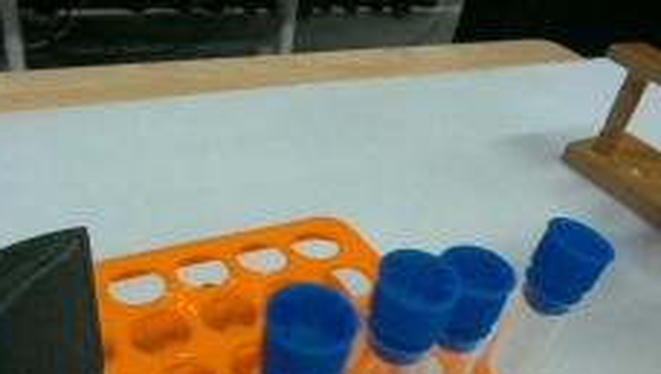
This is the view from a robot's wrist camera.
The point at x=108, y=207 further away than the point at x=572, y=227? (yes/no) Yes.
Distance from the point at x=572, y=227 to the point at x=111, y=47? 198 cm.
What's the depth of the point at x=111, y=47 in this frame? 195 cm.
